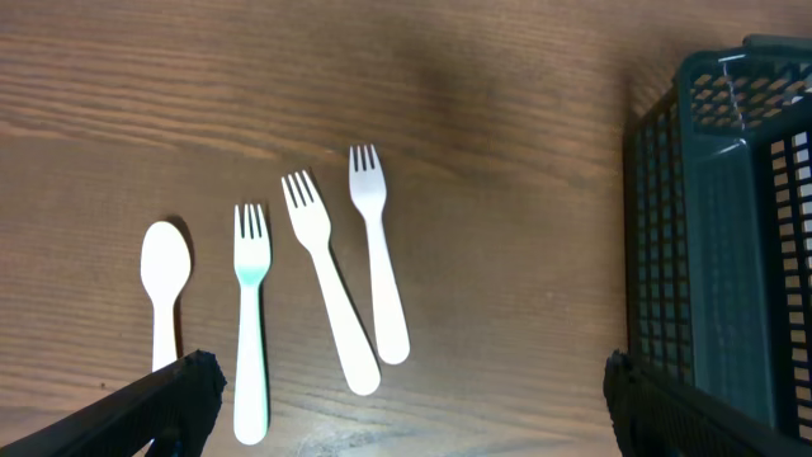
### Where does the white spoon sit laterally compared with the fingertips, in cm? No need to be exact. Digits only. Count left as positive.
+17

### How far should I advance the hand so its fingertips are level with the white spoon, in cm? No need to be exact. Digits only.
18

